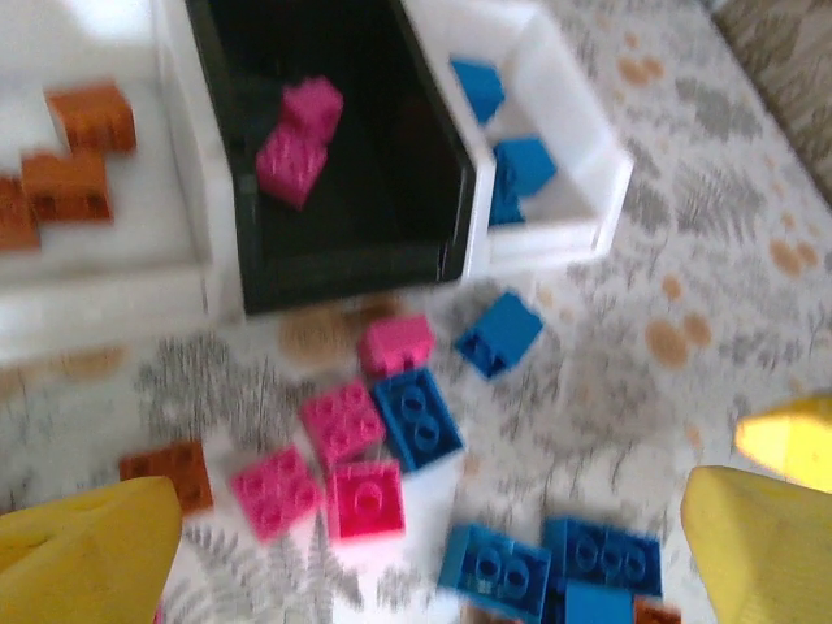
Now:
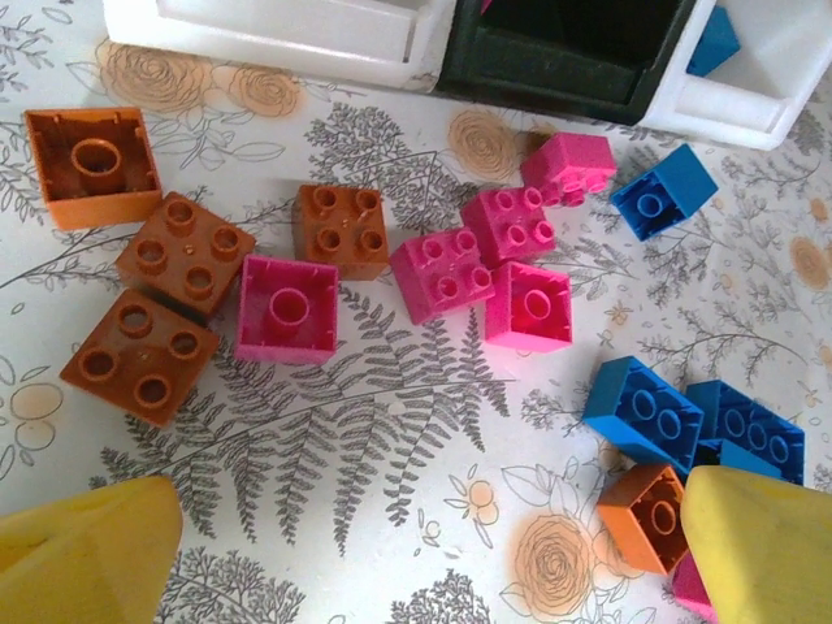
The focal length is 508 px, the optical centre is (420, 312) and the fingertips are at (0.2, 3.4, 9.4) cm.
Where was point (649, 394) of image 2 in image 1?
[495, 552]
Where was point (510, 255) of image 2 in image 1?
[336, 458]
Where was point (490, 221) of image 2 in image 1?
[315, 430]
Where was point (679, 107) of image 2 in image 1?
[494, 258]
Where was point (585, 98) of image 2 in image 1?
[397, 278]
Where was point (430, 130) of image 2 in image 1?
[260, 339]
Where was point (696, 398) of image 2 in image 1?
[548, 536]
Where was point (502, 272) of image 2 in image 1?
[330, 478]
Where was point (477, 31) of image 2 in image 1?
[267, 264]
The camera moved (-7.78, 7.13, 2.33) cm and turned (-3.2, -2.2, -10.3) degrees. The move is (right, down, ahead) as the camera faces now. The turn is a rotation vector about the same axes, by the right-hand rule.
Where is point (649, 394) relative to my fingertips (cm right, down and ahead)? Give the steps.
Match in image 1: (495, 552)
Lens distortion: small
Corrected for the turn = (495, 552) rotated by (3.2, 2.2, 10.3) degrees = (472, 530)
Disparity in x = 472 - 649 = -177 px
Pixels from centre = 472 - 420 = 52 px
Depth = (focal length * move right - pixels from centre * move ahead) / disparity = (508 * (-7.78) - 52 * 2.33) / (-177) = (-3952.24 - 121.16) / (-177) = -4073.4 / (-177) = 23.0 cm
Right of the camera = (x - centre x) * depth / focal length = (649 - 420) * 23.0 / 508 = 10.4 cm
Down from the camera = (y - centre y) * depth / focal length = (394 - 312) * 23.0 / 508 = 3.7 cm
From the fingertips = (right, down, depth) - fingertips = (10.4, 3.7, 23.0) - (0.2, 3.4, 9.4) = (10.2, 0.3, 13.6) cm
Would closing now pinch that exact spot? no
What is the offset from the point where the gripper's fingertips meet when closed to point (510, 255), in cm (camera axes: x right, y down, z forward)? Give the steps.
Match in image 1: (336, 458)
Lens distortion: small
Corrected for the turn = (336, 458) rotated by (3.2, 2.2, 10.3) degrees = (335, 412)
Disparity in x = 335 - 510 = -175 px
Pixels from centre = 335 - 420 = -85 px
Depth = (focal length * move right - pixels from centre * move ahead) / disparity = (508 * (-7.78) - (-85) * 2.33) / (-175) = (-3952.24 - (-198.05)) / (-175) = -3754.19 / (-175) = 21.5 cm
Right of the camera = (x - centre x) * depth / focal length = (510 - 420) * 21.5 / 508 = 3.8 cm
Down from the camera = (y - centre y) * depth / focal length = (255 - 312) * 21.5 / 508 = -2.4 cm
From the fingertips = (right, down, depth) - fingertips = (3.8, -2.4, 21.5) - (0.2, 3.4, 9.4) = (3.6, -5.8, 12.1) cm
Would closing now pinch that exact spot? no
